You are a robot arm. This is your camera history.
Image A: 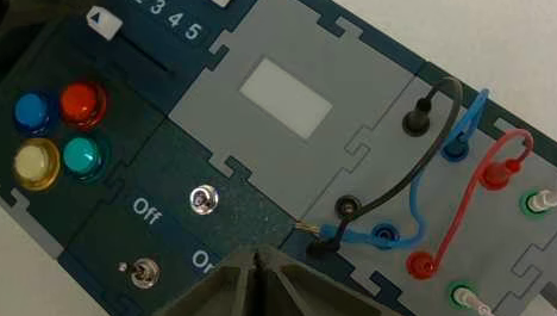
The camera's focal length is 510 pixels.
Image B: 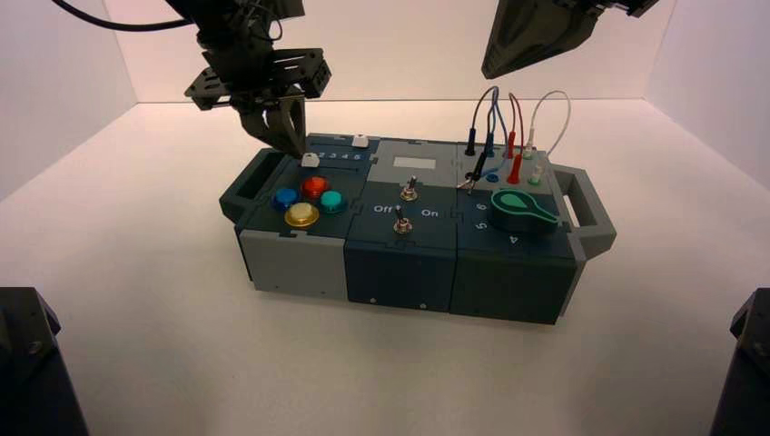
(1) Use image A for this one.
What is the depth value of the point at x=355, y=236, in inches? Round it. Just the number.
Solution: 10
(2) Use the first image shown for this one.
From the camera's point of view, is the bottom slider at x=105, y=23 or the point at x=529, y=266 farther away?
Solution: bottom slider at x=105, y=23
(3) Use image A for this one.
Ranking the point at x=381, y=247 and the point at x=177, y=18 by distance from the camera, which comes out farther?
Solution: point at x=177, y=18
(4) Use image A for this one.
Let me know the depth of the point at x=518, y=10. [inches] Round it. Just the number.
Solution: 14
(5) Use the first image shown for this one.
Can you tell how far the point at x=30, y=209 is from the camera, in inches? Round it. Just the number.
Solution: 12
